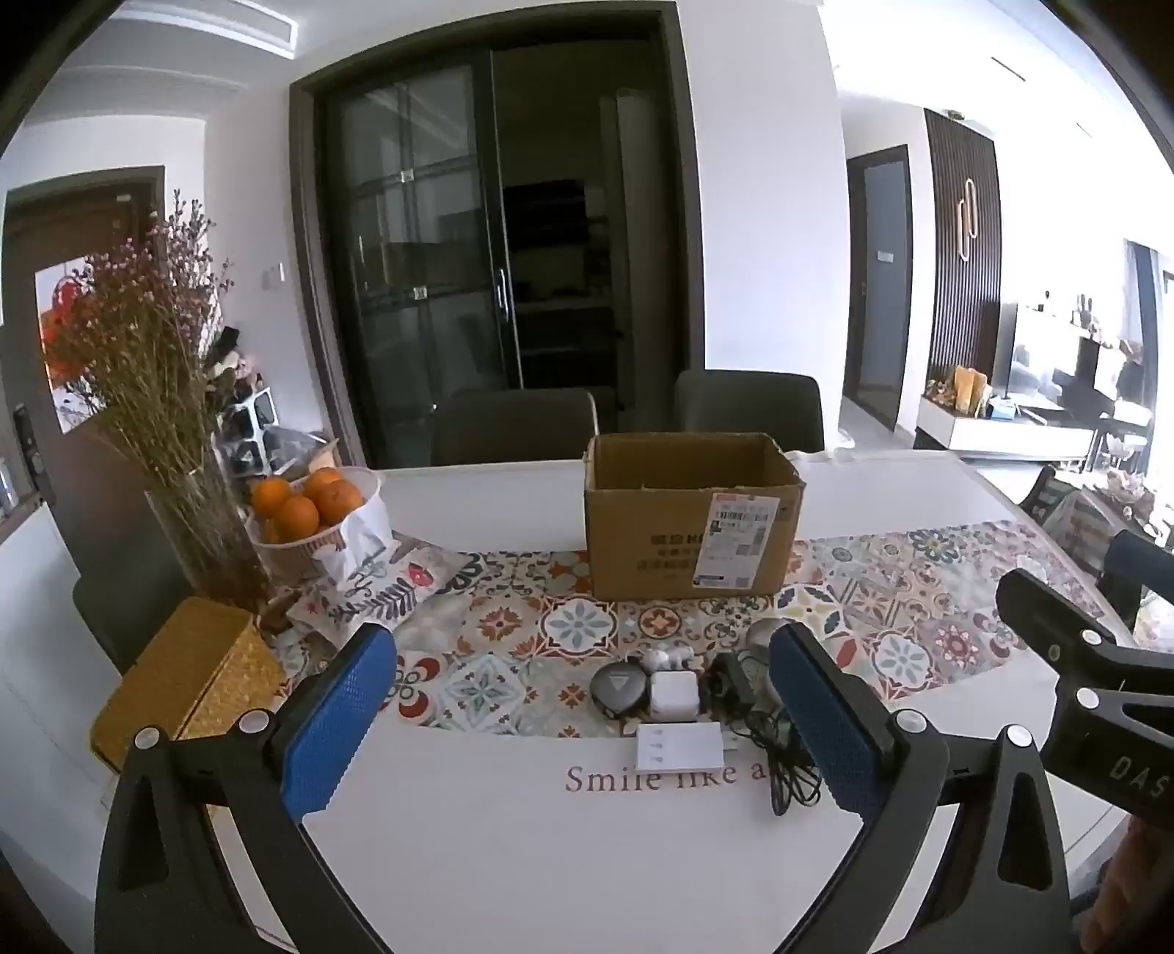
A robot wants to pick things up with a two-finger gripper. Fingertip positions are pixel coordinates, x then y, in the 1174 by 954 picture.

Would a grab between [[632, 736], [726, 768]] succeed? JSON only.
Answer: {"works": true}

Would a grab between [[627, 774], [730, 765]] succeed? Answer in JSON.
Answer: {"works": true}

